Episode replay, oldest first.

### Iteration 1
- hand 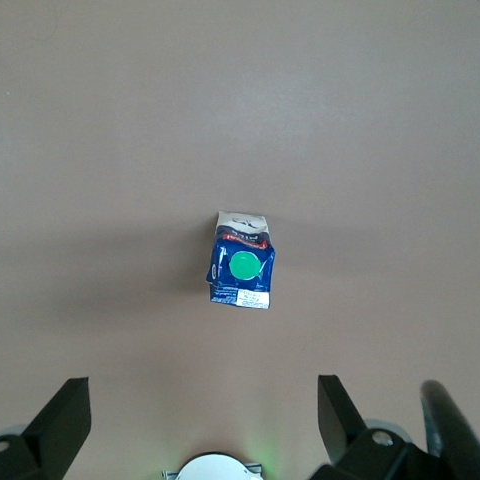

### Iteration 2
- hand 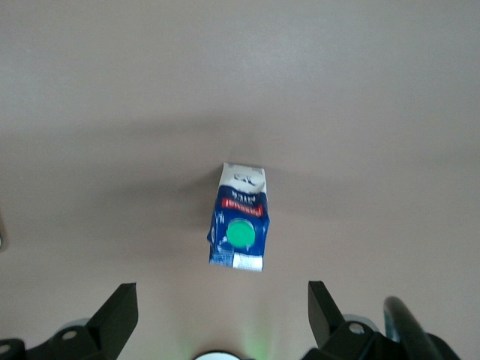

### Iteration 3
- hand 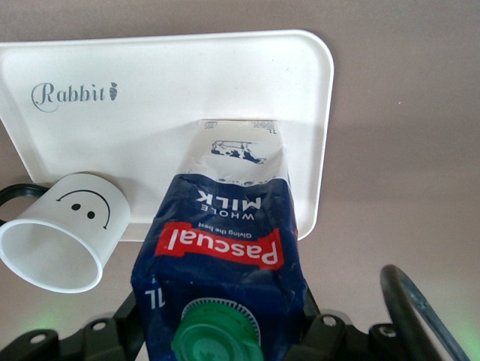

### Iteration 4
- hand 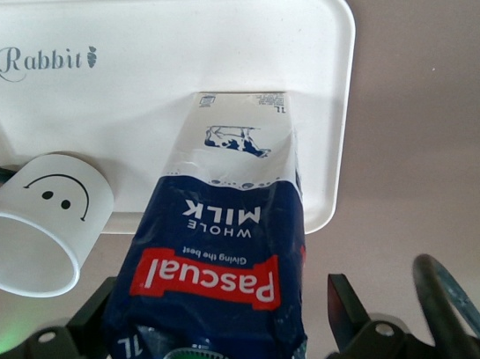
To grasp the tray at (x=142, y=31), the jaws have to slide left.
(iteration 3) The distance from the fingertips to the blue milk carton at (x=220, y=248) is 51 mm.
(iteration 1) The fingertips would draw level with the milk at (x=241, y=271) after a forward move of 273 mm.
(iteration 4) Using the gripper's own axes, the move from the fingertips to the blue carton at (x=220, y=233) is 1 mm to the left, 30 mm up and 19 mm back.
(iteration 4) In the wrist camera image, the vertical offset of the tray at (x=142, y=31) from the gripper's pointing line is 141 mm up.
